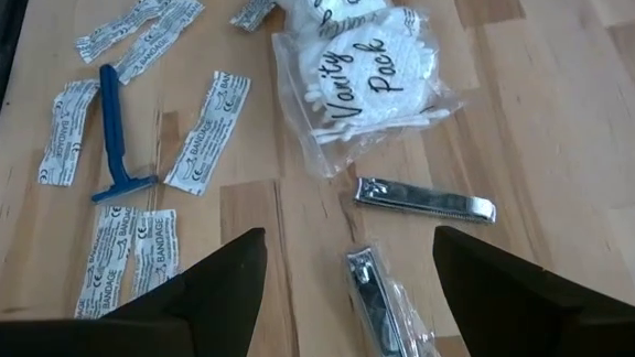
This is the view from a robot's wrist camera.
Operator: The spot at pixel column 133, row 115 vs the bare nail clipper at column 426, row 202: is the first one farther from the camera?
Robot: yes
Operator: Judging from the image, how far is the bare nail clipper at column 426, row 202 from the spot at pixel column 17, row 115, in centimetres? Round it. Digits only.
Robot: 31
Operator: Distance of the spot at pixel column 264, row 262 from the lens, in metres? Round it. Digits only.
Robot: 0.10
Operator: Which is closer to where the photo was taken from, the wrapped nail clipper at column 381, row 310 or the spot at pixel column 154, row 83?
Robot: wrapped nail clipper at column 381, row 310
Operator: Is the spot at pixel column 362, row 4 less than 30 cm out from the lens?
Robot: yes
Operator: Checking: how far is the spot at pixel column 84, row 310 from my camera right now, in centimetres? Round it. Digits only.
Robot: 22
